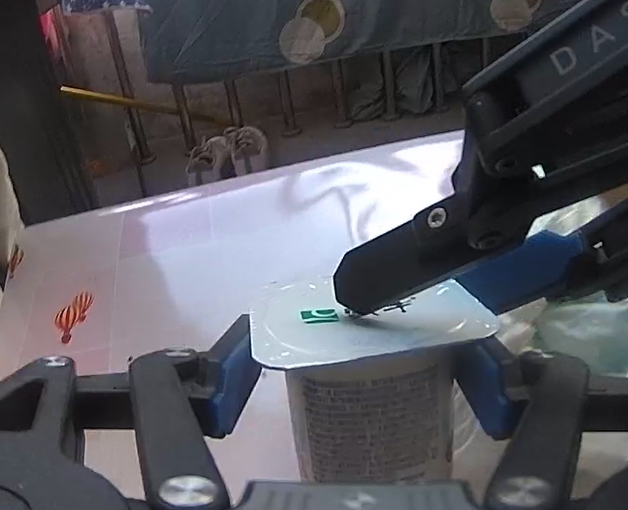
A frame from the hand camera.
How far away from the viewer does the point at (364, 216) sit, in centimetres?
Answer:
Close to 51.4 centimetres.
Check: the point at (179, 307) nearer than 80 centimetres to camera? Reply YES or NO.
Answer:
YES
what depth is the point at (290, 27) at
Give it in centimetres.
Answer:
About 136.5 centimetres.
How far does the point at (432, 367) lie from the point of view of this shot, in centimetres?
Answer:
Its depth is about 12.2 centimetres.
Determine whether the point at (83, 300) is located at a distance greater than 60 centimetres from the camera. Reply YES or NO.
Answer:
NO
